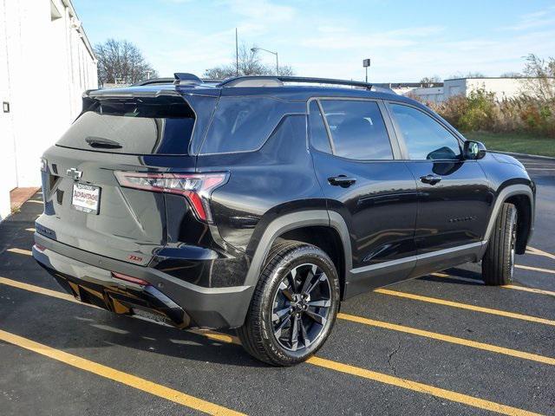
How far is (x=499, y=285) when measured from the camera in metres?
5.55

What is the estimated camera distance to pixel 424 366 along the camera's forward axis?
12.4 feet

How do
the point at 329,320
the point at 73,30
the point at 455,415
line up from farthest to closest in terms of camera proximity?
the point at 73,30
the point at 329,320
the point at 455,415

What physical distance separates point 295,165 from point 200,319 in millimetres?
1121

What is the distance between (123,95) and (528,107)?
29250mm

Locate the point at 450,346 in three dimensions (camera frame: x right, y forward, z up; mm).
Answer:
(1262, 4109, -1009)

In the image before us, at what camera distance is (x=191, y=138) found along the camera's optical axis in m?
3.23

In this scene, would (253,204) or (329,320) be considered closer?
(253,204)

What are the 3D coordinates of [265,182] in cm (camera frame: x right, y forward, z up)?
(-7, 339, 15)

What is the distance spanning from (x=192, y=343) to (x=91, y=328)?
0.86 metres

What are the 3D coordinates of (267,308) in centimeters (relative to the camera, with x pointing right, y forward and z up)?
(-6, 344, -61)

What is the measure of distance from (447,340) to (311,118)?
1945 mm

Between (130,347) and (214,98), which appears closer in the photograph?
(214,98)

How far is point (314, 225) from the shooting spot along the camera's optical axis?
145 inches

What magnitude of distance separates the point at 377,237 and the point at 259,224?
1.15 meters

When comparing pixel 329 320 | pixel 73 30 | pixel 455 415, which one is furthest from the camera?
pixel 73 30

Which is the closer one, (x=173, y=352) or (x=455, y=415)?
(x=455, y=415)

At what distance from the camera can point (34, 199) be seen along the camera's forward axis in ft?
33.4

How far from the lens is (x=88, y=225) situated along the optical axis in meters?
3.46

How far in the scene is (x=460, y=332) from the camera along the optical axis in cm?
438

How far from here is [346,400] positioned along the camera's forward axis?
10.9ft

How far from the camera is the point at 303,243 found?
3.66 metres

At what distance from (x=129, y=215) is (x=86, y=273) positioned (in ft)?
1.67
